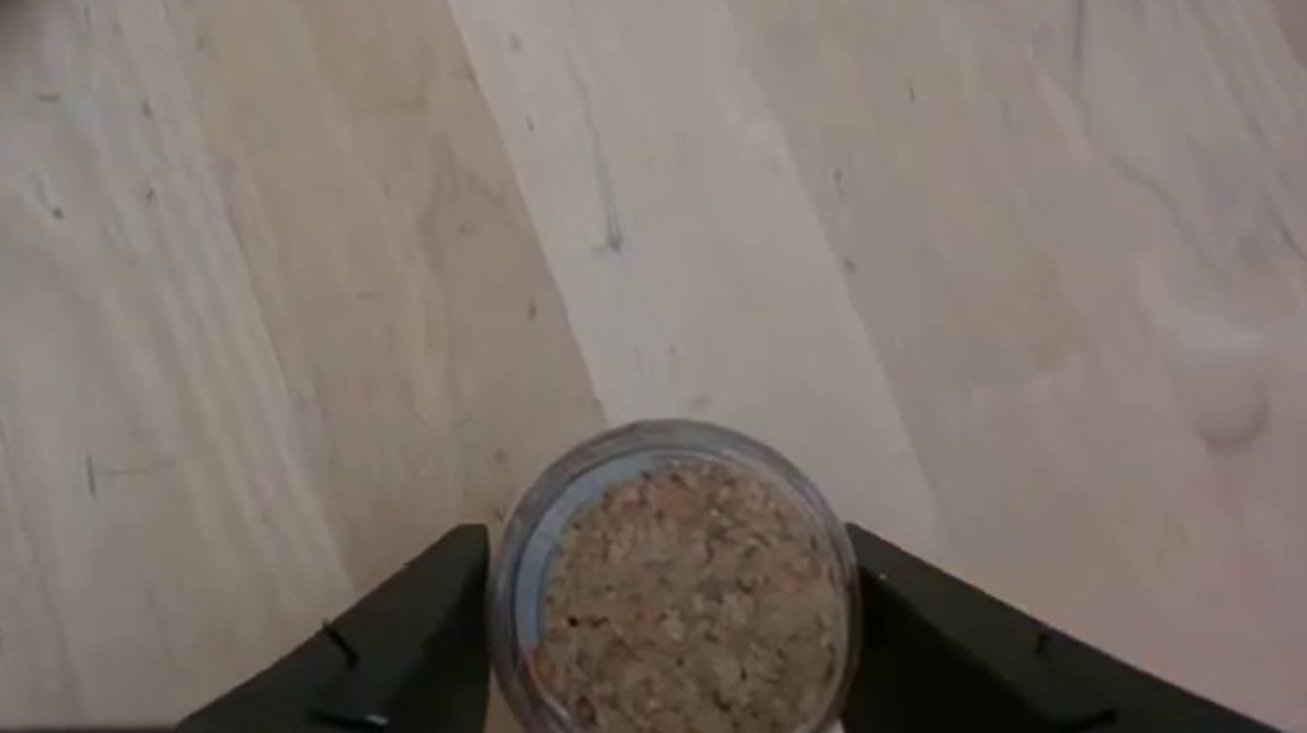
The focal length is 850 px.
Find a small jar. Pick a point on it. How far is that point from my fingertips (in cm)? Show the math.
Where the fingertips would meet: pixel (651, 558), depth ≈ 10.9 cm
Small jar: pixel (645, 446), depth ≈ 8.9 cm
Forward = object depth − fingertip depth = 8.9 − 10.9 = -2.0 cm
Right of the fingertips ≈ -0.3 cm
Down from the fingertips ≈ -1.5 cm
Distance = √(forward² + right² + down²) = √((-2.0)² + (-0.3)² + (-1.5)²) = 2.5 cm
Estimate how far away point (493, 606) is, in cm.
8.8
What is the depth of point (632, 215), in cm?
14.5
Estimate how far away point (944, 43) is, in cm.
15.1
